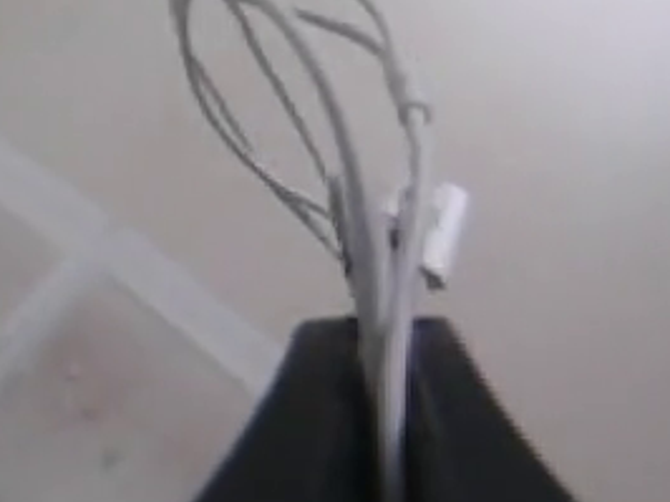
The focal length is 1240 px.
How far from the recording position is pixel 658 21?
0.357 meters

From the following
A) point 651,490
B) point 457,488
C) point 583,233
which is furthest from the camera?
point 583,233

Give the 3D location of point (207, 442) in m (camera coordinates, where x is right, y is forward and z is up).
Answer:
(-0.025, 0.257, -0.038)

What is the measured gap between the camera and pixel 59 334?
257 millimetres

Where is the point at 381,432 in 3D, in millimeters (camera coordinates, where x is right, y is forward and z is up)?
(4, 103, -14)

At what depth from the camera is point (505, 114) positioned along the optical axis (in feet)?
1.054

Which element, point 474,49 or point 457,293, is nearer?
point 457,293

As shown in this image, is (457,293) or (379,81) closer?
(457,293)

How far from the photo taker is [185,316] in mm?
268

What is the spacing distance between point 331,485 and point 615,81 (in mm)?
270

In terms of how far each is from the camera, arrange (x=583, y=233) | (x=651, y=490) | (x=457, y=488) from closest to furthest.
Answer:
(x=457, y=488), (x=651, y=490), (x=583, y=233)

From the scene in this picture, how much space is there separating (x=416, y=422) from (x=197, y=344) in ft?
0.565

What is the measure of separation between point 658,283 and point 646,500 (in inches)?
2.20

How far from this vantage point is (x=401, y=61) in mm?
308

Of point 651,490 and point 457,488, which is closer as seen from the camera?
point 457,488

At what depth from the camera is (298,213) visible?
0.928ft

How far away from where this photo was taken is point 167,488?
25.0 cm

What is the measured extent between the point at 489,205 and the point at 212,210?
0.231 feet

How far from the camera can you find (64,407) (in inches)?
9.88

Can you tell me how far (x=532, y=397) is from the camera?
28.5cm

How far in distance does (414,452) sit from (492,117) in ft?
0.766

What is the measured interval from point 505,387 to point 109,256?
9.2 cm

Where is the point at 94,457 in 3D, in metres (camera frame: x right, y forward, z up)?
(-0.046, 0.248, -0.039)
